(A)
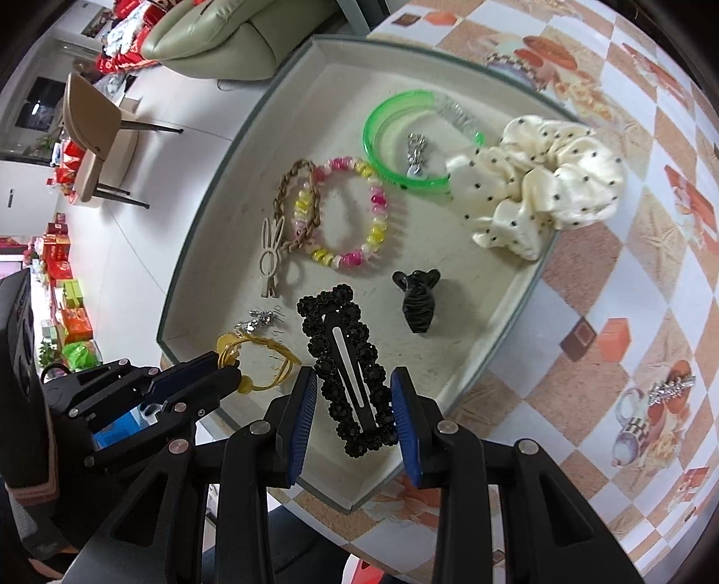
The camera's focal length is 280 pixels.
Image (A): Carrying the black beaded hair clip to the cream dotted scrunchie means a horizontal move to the right in the frame.
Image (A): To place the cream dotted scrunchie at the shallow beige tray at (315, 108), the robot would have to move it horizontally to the left in the image.
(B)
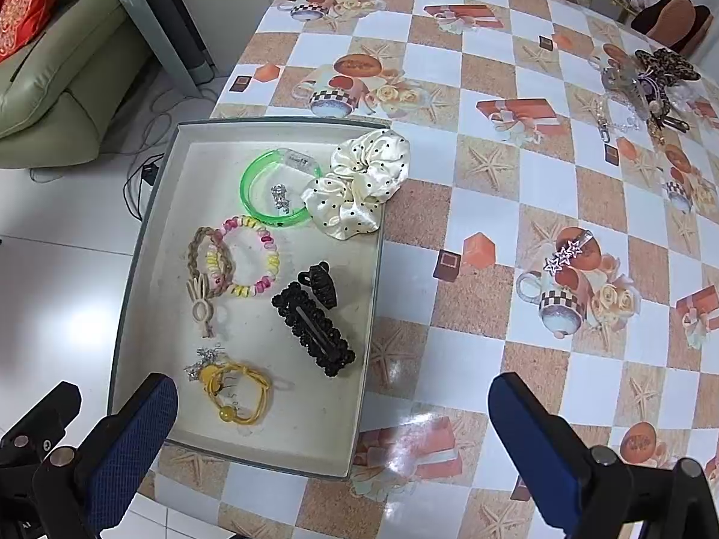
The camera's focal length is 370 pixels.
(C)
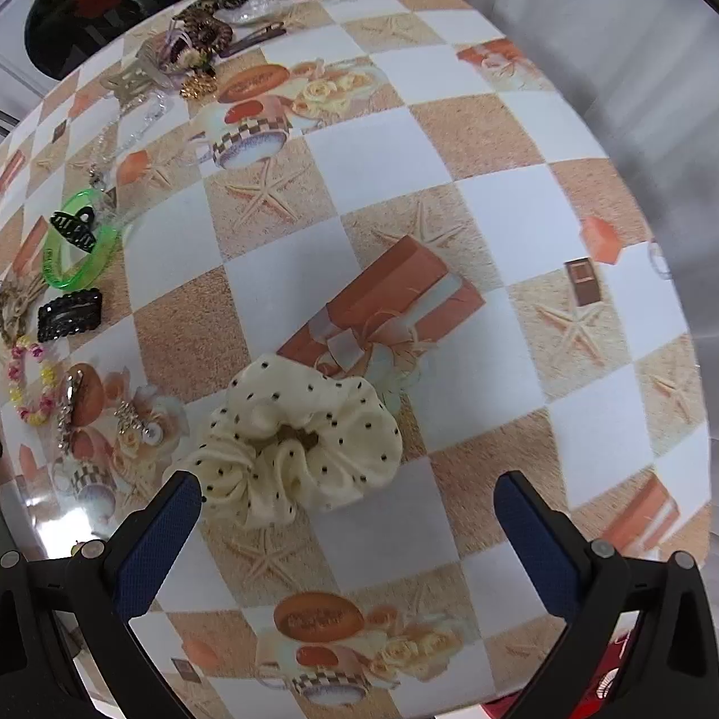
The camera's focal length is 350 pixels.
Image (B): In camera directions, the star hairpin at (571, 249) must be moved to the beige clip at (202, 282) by 0.33 m to the left, 0.03 m down and 0.02 m forward.
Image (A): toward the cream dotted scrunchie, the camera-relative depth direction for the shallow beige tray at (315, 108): closer
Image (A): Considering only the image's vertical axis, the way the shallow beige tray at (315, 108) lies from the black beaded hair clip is up.
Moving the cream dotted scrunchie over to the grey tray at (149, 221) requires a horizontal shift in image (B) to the left.
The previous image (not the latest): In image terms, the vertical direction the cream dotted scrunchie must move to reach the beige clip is down.
